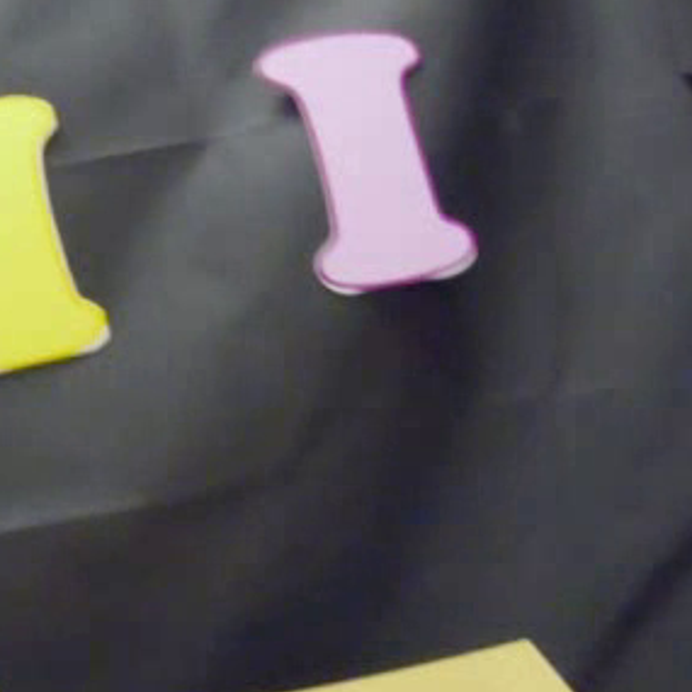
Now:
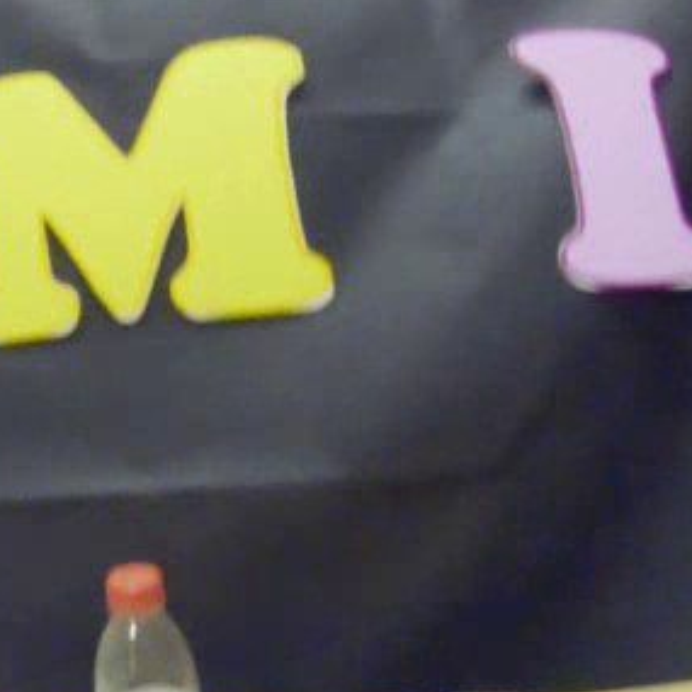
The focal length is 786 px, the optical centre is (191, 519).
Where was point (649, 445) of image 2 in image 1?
[433, 431]
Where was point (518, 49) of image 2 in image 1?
[264, 66]
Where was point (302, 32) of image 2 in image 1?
[54, 78]
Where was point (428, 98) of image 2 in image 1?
[180, 128]
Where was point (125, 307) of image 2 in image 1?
out of view
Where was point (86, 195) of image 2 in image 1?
out of view
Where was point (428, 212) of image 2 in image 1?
[190, 240]
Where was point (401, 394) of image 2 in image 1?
[182, 418]
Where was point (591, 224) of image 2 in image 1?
[344, 231]
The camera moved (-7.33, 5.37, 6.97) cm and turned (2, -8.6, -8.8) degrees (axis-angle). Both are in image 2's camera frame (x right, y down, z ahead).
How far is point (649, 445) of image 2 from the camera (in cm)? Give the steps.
In image 1: (433, 431)
Lens distortion: too large to triangulate
Depth by eye: about 67.9 cm
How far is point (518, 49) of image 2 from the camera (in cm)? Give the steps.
In image 1: (264, 66)
Lens distortion: too large to triangulate
Depth by eye: about 57.3 cm
